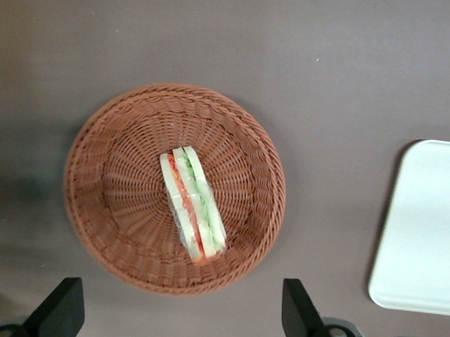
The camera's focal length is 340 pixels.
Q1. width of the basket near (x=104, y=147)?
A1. 289 millimeters

